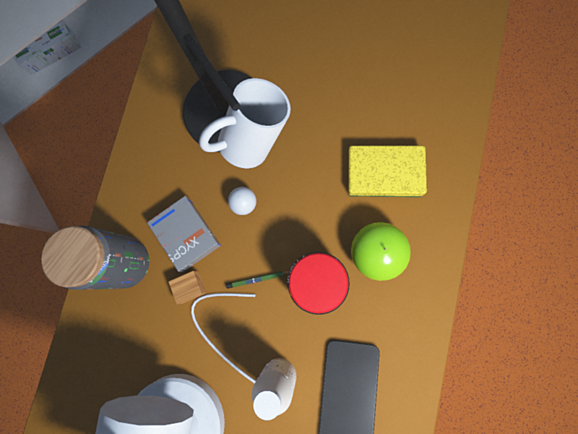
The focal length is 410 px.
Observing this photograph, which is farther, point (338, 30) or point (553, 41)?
point (553, 41)

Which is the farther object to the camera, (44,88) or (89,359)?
(44,88)

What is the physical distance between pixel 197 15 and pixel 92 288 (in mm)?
484

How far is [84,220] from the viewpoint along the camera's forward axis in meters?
1.345

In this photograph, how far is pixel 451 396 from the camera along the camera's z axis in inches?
46.56

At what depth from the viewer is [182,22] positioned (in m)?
0.431

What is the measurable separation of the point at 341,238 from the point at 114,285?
1.096ft

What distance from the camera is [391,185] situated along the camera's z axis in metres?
0.608

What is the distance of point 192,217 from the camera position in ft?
2.042

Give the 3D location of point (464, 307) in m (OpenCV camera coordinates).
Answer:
(0.523, 0.270, 1.219)

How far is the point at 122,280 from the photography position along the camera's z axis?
22.55 inches

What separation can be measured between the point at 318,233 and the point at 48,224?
3.429ft

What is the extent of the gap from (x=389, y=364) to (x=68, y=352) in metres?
0.484

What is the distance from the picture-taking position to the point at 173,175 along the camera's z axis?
2.179ft

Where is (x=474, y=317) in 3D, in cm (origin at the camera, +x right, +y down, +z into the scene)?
(54.9, 29.8, 121.3)

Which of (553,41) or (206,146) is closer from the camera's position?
(206,146)

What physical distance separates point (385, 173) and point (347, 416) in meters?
0.353

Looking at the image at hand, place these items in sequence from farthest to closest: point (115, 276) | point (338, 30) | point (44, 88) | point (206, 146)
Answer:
point (44, 88), point (338, 30), point (115, 276), point (206, 146)

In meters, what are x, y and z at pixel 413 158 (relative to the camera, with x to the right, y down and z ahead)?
(0.186, -0.088, 0.613)

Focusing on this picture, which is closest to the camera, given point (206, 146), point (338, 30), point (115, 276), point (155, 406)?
point (206, 146)

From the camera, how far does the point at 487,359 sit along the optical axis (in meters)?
1.192

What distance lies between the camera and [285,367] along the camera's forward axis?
21.86 inches

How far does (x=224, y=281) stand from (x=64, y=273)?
221 millimetres
